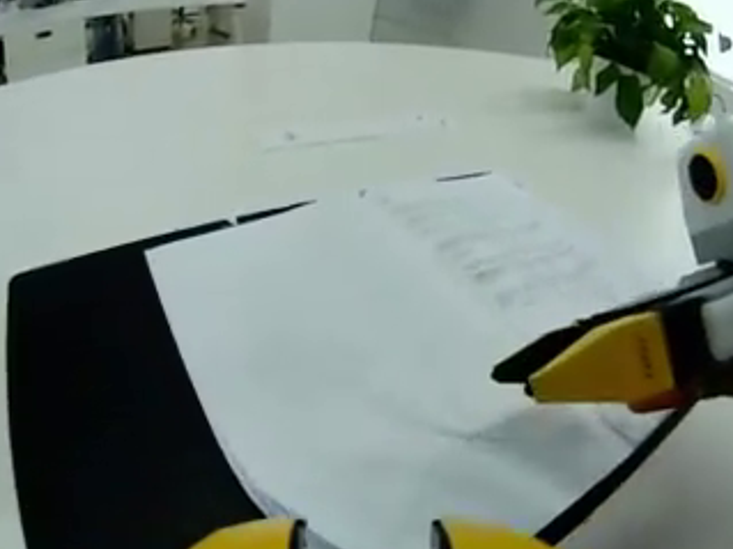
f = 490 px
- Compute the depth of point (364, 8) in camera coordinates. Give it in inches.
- Approx. 111.5 in
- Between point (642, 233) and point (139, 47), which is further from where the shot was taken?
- Point (139, 47)
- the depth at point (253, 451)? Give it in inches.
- Approx. 8.6 in
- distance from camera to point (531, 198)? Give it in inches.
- Approx. 18.6 in
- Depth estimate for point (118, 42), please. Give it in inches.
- Approx. 144.9 in
